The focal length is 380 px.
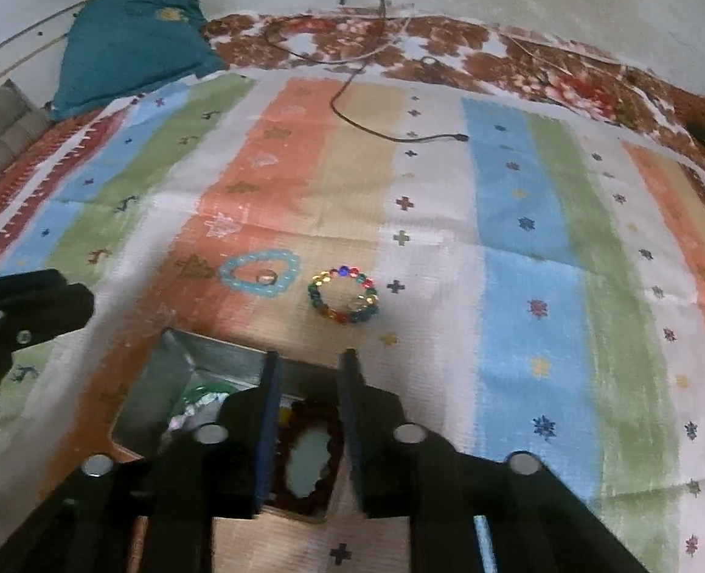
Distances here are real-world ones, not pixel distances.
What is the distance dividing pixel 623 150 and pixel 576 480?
1.994 ft

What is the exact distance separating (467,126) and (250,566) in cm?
59.6

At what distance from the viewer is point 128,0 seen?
2.301 feet

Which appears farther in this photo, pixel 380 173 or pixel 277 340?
pixel 380 173

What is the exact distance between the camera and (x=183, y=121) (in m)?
0.536

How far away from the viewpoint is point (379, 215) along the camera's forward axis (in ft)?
1.285

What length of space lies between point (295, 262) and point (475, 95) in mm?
503

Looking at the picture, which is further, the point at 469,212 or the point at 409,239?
the point at 469,212

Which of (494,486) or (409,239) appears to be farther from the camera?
(409,239)

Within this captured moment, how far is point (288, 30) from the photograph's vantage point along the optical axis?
2.523 ft

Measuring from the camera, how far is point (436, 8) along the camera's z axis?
2.479 feet

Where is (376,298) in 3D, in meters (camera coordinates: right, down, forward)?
(0.022, 0.011, 0.331)

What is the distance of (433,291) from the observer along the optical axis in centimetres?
33.5

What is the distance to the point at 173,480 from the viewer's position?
0.195 ft

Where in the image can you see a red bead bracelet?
(311, 457)

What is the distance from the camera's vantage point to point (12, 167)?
1.574ft

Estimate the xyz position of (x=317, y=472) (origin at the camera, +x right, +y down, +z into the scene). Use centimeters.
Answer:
(-2.2, 12.9, 23.5)

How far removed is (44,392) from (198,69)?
2.318 ft
